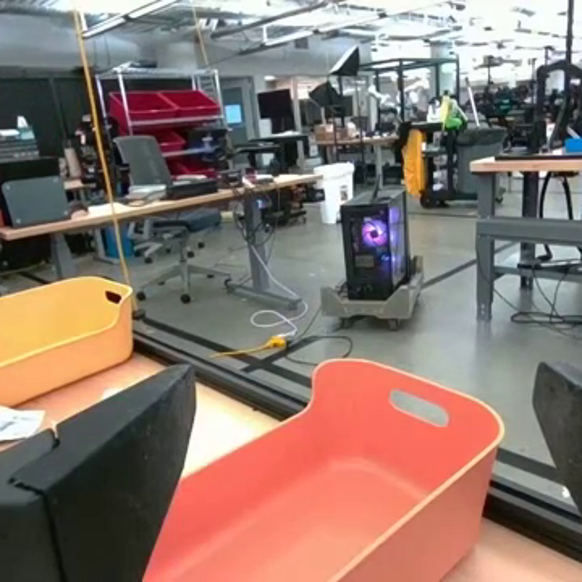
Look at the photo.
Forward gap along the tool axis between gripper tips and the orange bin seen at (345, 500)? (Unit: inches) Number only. 7.2
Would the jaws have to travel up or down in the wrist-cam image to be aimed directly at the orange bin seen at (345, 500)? down
